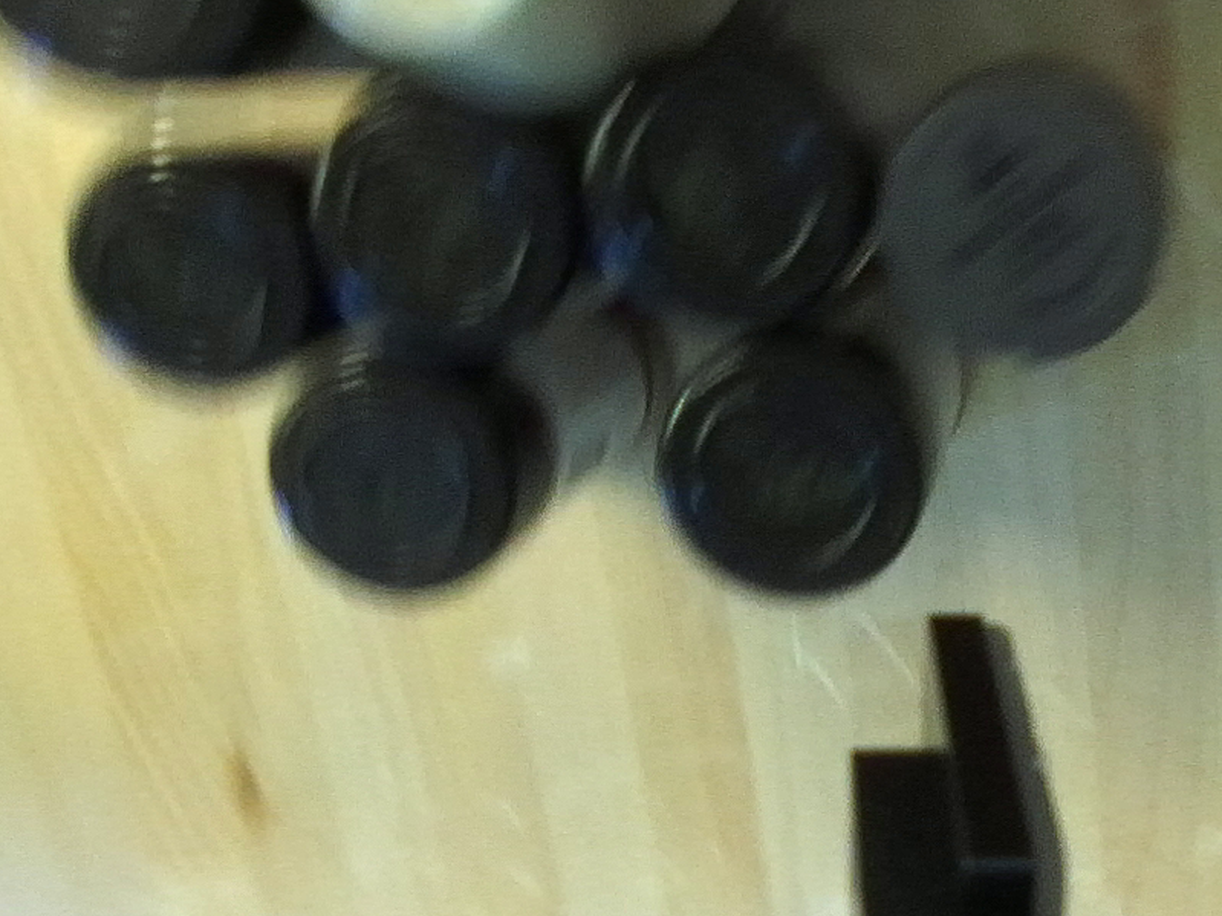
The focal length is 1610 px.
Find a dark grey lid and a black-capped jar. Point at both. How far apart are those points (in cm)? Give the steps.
Dark grey lid: pixel (1019, 227), depth ≈ 23.3 cm
Black-capped jar: pixel (734, 175), depth ≈ 24.1 cm
Offset in the image plane ≈ 4.3 cm
Depth offset = 24.1 − 23.3 = 0.8 cm
Distance = √(offset in the image plane² + depth offset²) = √(4.3² + 0.8²) = 4.4 cm
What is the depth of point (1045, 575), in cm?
36.8
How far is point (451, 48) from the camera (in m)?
0.219
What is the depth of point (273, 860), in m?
0.430
